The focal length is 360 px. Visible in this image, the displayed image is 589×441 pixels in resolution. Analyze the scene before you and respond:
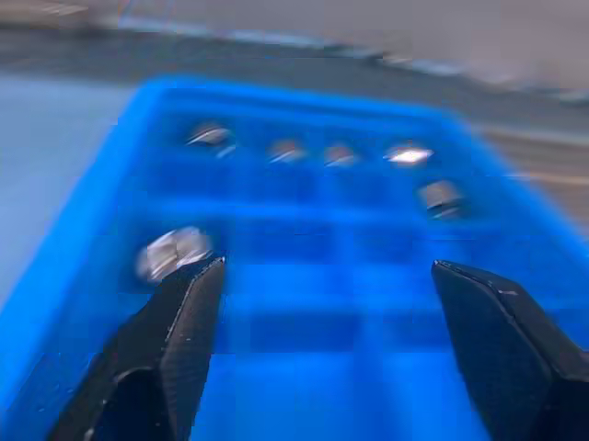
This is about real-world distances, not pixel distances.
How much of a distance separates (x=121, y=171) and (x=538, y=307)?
15.5 centimetres

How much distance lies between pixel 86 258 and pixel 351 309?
9.7 centimetres

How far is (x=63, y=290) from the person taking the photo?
0.335 ft

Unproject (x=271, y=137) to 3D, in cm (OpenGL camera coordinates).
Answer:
(-1.7, 6.1, -25.2)

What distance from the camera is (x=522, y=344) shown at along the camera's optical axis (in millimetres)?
66

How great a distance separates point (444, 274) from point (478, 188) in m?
0.16

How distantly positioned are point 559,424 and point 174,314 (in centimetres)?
7.0

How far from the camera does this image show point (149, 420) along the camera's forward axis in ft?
0.20

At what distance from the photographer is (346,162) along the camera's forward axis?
0.25m

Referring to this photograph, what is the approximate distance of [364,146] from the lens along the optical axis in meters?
0.27

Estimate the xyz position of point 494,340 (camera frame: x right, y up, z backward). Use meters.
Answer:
(0.041, -0.024, -0.074)

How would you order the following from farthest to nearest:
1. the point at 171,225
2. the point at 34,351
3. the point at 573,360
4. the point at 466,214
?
the point at 466,214 > the point at 171,225 > the point at 34,351 > the point at 573,360

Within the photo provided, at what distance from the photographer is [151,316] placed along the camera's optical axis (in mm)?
68

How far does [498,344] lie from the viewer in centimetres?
7.2

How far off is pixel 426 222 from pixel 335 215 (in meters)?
0.06

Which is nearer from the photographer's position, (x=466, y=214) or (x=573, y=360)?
(x=573, y=360)

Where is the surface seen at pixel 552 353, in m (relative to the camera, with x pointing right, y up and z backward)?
(0.045, -0.022, -0.063)

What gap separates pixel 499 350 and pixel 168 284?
0.228 feet

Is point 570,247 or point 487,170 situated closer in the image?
point 570,247

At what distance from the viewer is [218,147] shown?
238 mm

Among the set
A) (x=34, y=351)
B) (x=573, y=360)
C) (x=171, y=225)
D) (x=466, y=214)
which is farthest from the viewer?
(x=466, y=214)

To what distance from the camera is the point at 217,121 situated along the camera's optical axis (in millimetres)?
242

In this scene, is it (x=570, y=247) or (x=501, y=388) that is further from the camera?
(x=570, y=247)
